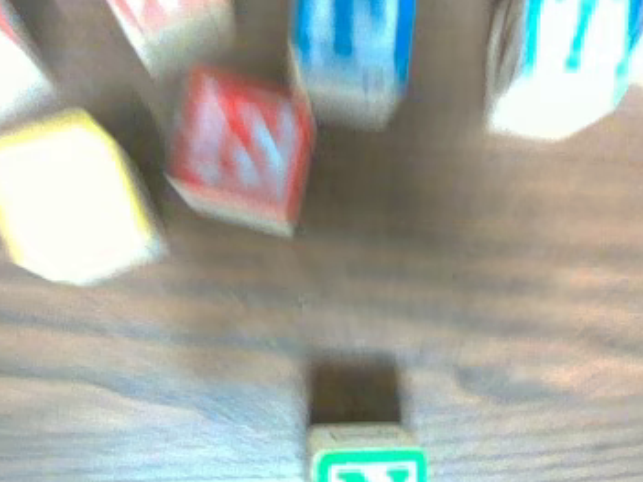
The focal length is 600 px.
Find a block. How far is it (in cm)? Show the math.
Location: (354, 19)
Endpoints: (289, 47), (410, 58)
Apparent size = sqrt((410 - 289)**2 + (58 - 47)**2) = 121 px
Physical size ~ 3.1 cm
Depth = focal length * physical size / apparent size = 600 * 3.1 / 121 = 15.4 cm
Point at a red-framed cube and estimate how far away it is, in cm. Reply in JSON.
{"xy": [244, 140], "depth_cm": 15.1}
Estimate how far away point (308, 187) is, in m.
0.18
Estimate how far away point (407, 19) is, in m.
0.15
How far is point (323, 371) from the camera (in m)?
0.18
